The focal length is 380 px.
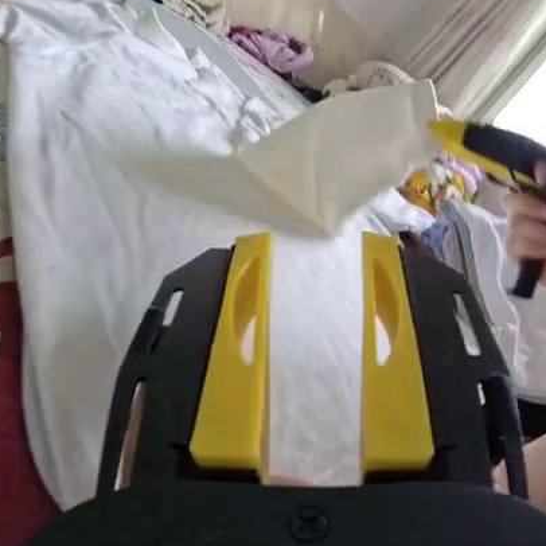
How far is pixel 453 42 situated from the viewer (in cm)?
211.9

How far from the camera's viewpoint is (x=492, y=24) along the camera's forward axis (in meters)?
1.918

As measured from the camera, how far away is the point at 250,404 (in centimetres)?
7.4

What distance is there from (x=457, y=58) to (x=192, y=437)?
279.9 centimetres

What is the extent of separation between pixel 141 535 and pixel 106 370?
0.104 m

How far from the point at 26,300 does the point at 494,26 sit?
2.890 m

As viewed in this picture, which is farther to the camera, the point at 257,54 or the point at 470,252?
the point at 257,54

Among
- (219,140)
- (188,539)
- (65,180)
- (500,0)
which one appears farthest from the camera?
(500,0)

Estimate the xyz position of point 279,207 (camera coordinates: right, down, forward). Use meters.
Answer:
(0.006, -0.069, 0.401)

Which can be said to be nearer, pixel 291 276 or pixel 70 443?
pixel 70 443

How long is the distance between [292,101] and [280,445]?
5.128 feet

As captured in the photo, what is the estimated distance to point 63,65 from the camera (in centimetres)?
32.5

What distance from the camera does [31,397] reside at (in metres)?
0.122

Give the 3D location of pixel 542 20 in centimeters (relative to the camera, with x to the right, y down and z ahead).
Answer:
(180.8, -167.8, 176.4)

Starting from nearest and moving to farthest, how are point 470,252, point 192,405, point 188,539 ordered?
point 188,539, point 192,405, point 470,252

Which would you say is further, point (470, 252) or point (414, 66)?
point (414, 66)

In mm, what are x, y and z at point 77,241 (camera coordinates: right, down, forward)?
(-99, -14, 179)

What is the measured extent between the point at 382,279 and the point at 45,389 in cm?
12.5

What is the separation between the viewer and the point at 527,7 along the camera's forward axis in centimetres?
173.1

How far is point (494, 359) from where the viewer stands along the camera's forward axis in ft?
0.247

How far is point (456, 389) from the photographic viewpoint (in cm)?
7.1

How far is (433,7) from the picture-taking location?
2317 mm

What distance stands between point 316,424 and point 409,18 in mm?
3192
